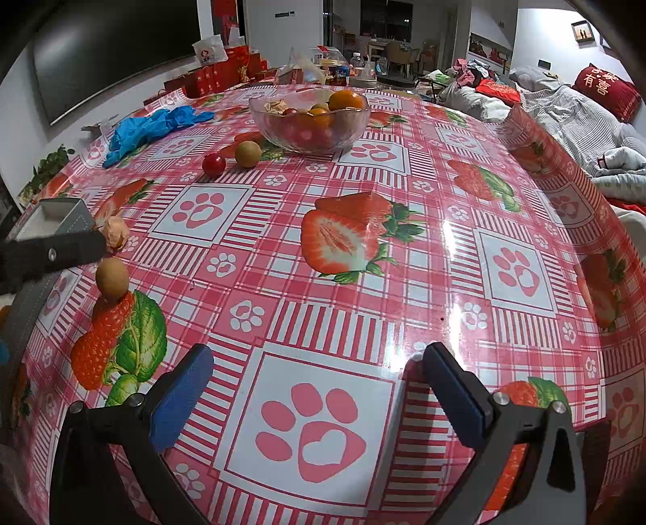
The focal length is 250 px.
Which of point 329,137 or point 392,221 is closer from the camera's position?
point 392,221

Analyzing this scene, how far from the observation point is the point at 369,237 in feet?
0.516

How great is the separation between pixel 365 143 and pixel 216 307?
8.95 inches

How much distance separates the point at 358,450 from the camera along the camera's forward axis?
0.086m

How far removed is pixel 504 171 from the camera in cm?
23.1

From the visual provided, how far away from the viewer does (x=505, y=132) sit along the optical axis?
12.20 inches

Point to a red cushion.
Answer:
(605,91)

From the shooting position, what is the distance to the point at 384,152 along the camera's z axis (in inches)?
9.05

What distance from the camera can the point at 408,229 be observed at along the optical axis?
0.531ft

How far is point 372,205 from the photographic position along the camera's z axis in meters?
0.176

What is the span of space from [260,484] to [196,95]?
7.019 ft

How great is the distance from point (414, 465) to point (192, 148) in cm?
36.3

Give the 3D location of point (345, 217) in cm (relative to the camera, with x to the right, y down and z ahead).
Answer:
(2.0, -4.1, 16.8)

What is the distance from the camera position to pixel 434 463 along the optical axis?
0.079 metres

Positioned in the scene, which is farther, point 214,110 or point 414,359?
point 214,110

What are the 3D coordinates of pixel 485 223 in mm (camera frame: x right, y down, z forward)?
(142, -44, 170)

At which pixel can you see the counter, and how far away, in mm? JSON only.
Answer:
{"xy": [403, 170], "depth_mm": 210}

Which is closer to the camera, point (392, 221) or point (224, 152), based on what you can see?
point (392, 221)

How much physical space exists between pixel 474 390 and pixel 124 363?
17.1cm

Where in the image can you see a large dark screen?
(109, 45)
